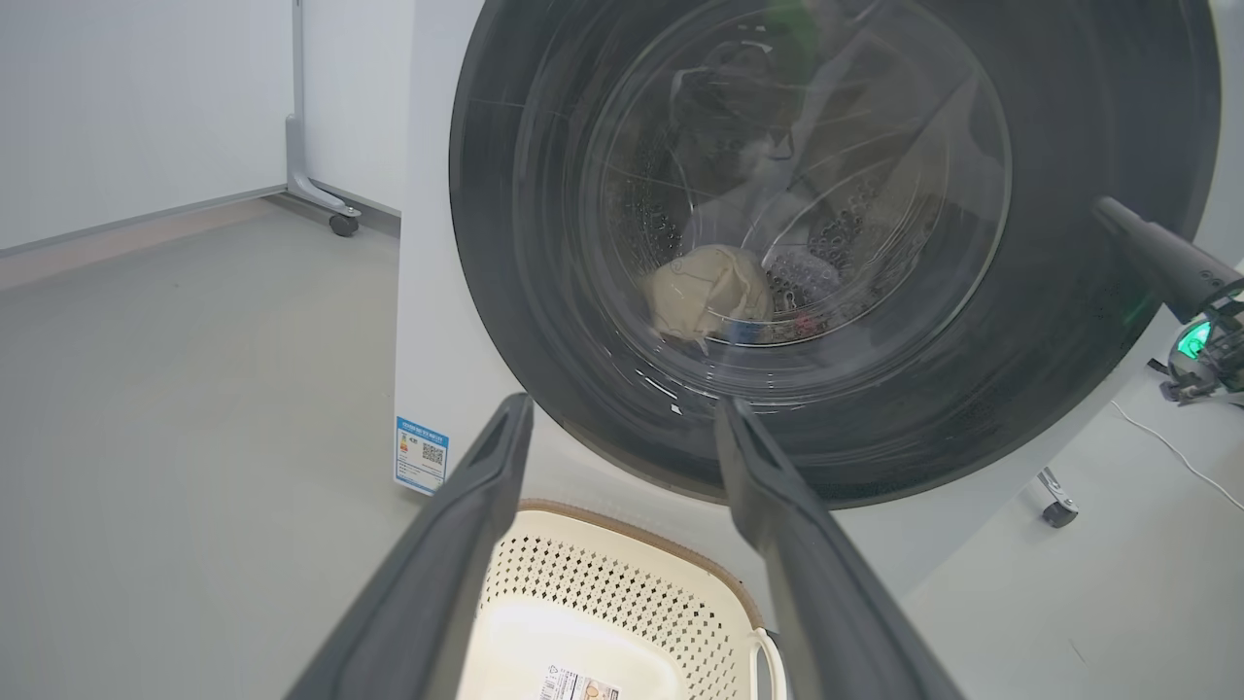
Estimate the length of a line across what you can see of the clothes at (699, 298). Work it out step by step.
True size ≈ 10.9 cm
Opposite edges: (653, 321), (763, 269)
Size in the image = sqrt((763 - 653)^2 + (321 - 269)^2) = 122 px
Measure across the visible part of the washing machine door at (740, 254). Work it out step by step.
True size ≈ 44.3 cm
Opposite edges: (460, 254), (1121, 254)
Size in the image = 1121 - 460 = 661 px
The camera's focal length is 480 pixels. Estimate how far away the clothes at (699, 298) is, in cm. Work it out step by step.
Distance = focal length * true size / size in the image = 480 * 10.9 / 122 = 42.9 cm
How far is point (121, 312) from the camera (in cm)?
75.4
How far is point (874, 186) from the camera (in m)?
0.35
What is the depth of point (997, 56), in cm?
27.2
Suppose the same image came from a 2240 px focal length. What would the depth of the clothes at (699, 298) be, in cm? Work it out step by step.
Distance = focal length * true size / size in the image = 2240 * 10.9 / 122 = 200.1 cm
